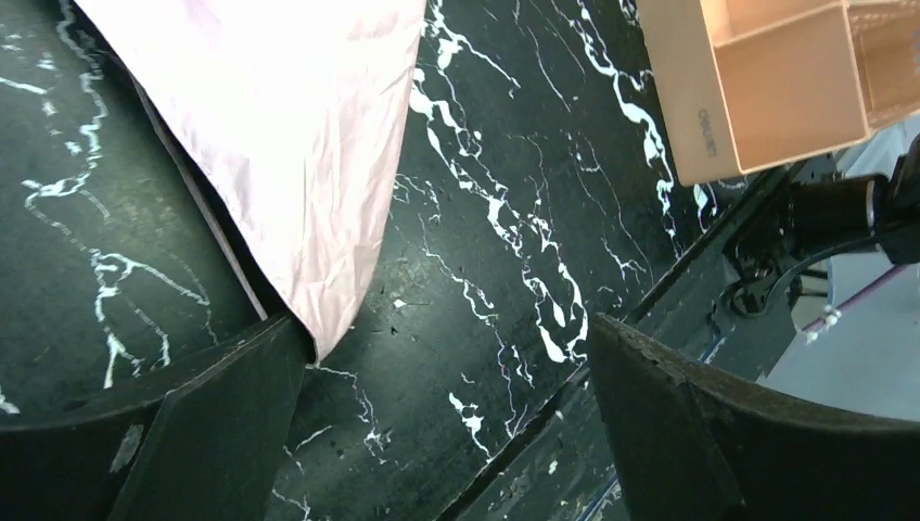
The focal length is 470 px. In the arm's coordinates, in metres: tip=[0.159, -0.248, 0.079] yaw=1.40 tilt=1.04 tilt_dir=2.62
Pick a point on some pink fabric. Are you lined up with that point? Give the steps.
Pink fabric: pixel (272, 76)
Spot straight below the gripper: (363, 313)
Error right in the picture ≈ -0.045 m
Error up in the picture ≈ 0.091 m
Picture right, in the arm's axes = (cos(yaw), sin(yaw)) = (cos(1.40), sin(1.40)) = (0.170, 0.985)
Picture up, in the arm's axes = (-sin(yaw), cos(yaw)) = (-0.985, 0.170)
Move = error right * picture right + error up * picture up = -0.045 * (0.170, 0.985) + 0.091 * (-0.985, 0.170) = (-0.097, -0.029) m
New position = tip + move = (0.159, -0.248) + (-0.097, -0.029) = (0.062, -0.277) m
Distance to move = sqrt((-0.097)^2 + (-0.029)^2) = 0.101 m
Lined up (within 0.02 m)? 0.101 >= 0.02, so no
